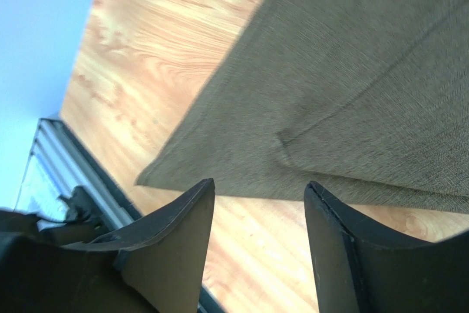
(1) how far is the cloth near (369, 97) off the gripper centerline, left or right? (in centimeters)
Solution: Approximately 8 cm right.
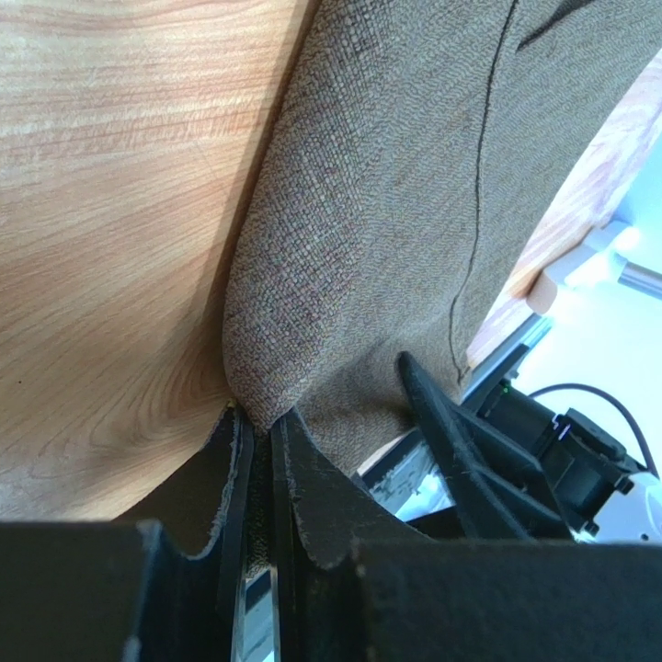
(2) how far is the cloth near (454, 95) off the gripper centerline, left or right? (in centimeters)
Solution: Approximately 5 cm right.
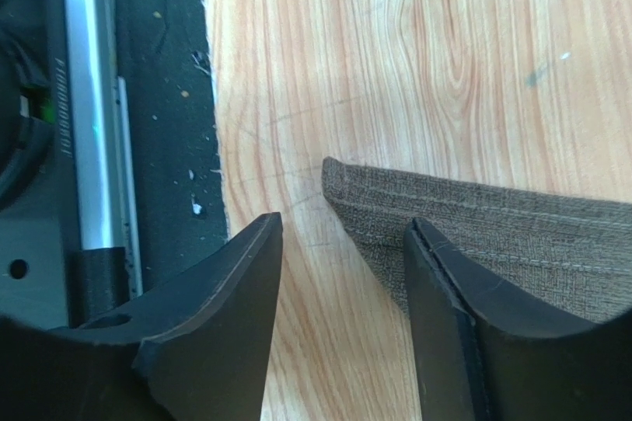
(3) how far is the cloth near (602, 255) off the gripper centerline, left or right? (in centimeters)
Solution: Approximately 8 cm right.
